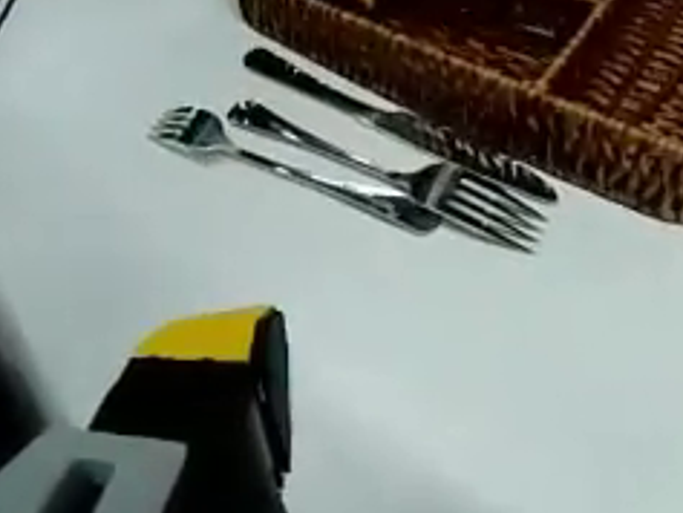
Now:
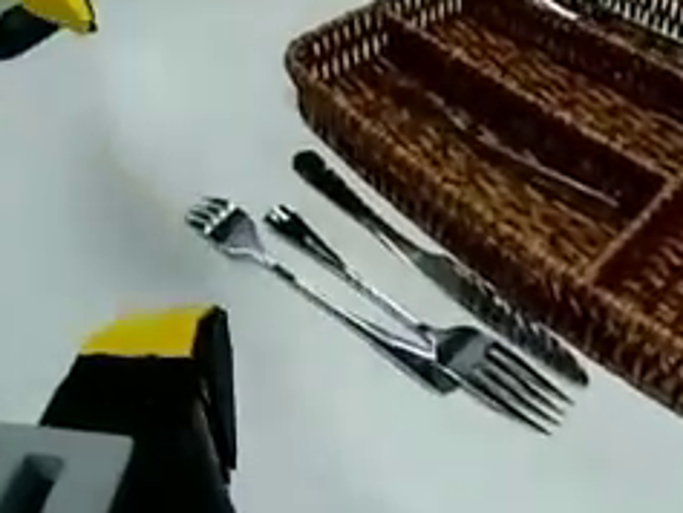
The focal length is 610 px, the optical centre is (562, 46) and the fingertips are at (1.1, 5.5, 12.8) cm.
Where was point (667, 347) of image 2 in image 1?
[624, 138]
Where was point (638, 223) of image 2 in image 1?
[576, 40]
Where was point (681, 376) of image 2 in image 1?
[642, 168]
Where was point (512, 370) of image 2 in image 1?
[484, 196]
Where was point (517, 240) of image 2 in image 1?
[469, 70]
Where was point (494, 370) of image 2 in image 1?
[467, 198]
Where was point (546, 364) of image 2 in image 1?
[515, 188]
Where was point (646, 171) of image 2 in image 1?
out of view
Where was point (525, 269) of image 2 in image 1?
[481, 97]
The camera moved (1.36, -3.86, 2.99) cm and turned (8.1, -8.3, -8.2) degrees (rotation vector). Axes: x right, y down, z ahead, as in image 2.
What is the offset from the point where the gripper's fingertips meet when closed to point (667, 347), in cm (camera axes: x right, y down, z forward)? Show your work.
Same point in image 1: (624, 138)
Lens distortion: too large to triangulate
Depth by eye ≈ 22.5 cm
Right of the camera ≈ 4.3 cm
Down from the camera ≈ 12.3 cm
Offset = (right, down, depth) − fingertips = (4.3, 12.3, 22.5) − (1.1, 5.5, 12.8) = (3.2, 6.8, 9.7) cm
Between the fingers? no
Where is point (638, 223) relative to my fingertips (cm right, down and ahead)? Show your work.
Same point in image 1: (576, 40)
Lens distortion: too large to triangulate
Depth by eye ≈ 27.8 cm
Right of the camera ≈ 3.6 cm
Down from the camera ≈ 8.4 cm
Offset = (right, down, depth) − fingertips = (3.6, 8.4, 27.8) − (1.1, 5.5, 12.8) = (2.5, 2.9, 15.0) cm
Between the fingers? no
